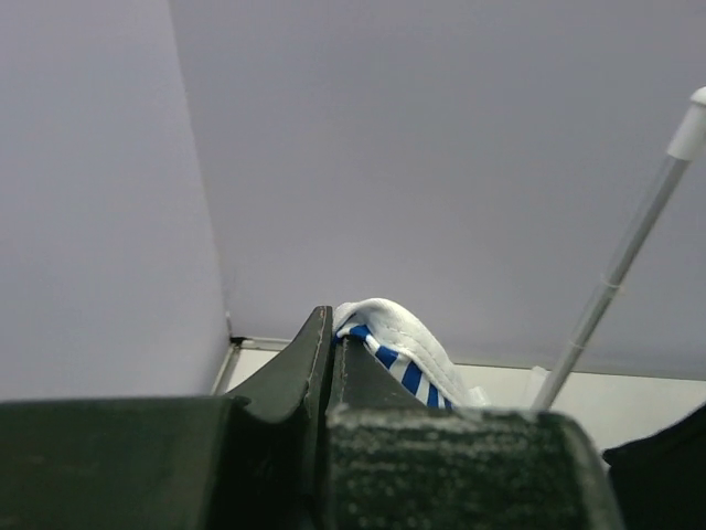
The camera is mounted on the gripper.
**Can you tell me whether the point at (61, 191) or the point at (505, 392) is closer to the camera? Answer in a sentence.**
Pretty sure it's the point at (61, 191).

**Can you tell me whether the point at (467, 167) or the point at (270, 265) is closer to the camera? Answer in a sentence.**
Pretty sure it's the point at (467, 167).

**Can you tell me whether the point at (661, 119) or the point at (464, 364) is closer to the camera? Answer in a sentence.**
Pretty sure it's the point at (661, 119).

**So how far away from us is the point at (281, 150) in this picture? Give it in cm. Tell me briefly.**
About 69.0 centimeters.

